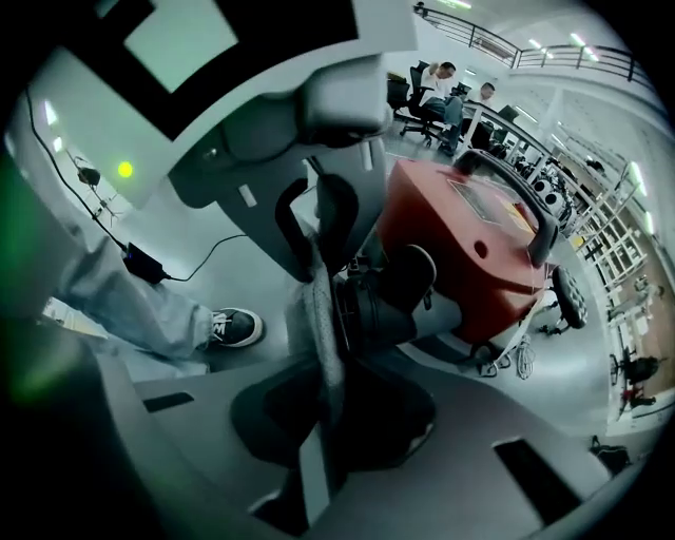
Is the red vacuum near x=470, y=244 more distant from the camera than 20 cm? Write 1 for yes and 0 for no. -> 0
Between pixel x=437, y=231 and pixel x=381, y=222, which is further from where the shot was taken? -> Pixel x=381, y=222
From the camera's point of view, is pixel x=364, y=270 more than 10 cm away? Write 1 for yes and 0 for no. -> 1
